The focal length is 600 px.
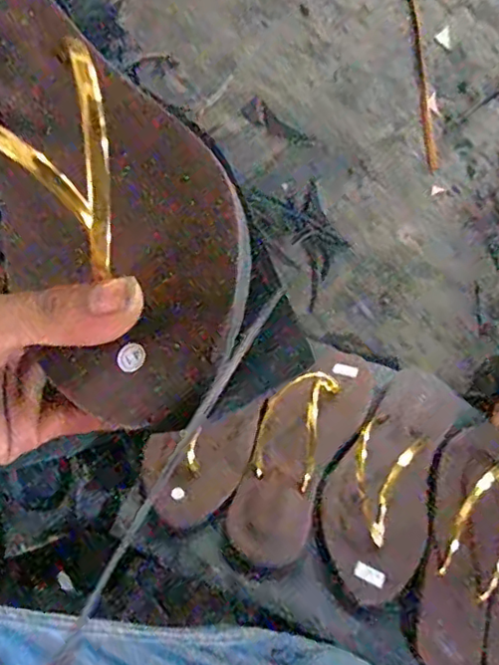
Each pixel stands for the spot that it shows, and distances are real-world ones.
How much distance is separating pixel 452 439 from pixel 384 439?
70mm

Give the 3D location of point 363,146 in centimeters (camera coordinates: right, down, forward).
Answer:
(14.9, -24.6, 82.3)

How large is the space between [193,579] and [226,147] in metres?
0.511

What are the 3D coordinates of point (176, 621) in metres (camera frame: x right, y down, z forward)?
(-0.058, 0.232, 0.477)

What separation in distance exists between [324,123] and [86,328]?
68.3 cm

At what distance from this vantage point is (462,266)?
80.7 cm

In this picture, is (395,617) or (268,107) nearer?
(395,617)

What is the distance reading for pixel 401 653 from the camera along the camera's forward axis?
488 mm

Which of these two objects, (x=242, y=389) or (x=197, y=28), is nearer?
(x=242, y=389)

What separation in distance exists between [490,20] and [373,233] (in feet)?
1.256

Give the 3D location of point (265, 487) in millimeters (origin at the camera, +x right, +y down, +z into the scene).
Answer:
(14, 143, 557)

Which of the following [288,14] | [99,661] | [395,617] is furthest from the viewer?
[288,14]

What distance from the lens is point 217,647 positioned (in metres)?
0.472

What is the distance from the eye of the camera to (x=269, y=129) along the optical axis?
0.793m

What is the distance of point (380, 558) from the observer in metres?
0.525

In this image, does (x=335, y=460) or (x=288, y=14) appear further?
(x=288, y=14)

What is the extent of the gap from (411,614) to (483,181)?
57.6 centimetres

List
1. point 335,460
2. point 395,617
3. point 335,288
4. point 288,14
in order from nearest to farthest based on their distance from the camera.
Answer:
point 395,617
point 335,460
point 335,288
point 288,14

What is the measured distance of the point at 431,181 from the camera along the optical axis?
2.718 feet

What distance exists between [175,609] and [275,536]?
10.7 cm

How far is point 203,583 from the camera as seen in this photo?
1.643 feet

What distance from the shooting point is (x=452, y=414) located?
635mm

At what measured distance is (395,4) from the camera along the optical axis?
897mm
